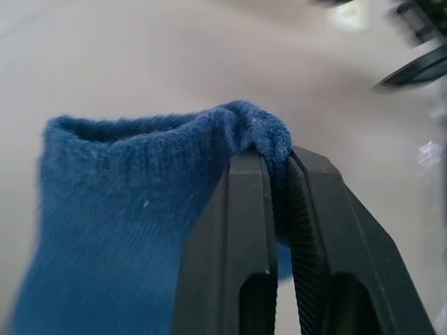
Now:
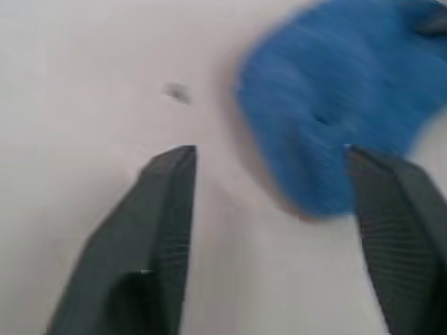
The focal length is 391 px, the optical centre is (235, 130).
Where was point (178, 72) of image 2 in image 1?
hidden
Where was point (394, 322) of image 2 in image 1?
on the gripper
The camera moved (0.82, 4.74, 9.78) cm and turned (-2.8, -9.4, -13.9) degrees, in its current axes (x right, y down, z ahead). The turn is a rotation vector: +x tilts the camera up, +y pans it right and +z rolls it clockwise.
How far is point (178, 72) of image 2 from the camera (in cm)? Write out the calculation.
Match in image 1: hidden, so can't triangulate
Depth by eye ≈ 15.5 cm
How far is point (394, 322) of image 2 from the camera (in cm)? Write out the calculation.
Match in image 1: it moves with the camera, so can't triangulate
Depth by eye ≈ 7.2 cm
